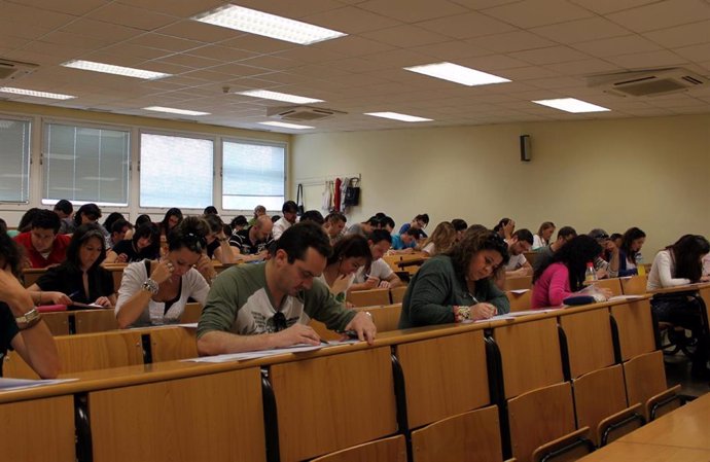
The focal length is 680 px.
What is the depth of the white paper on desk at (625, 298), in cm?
434.2
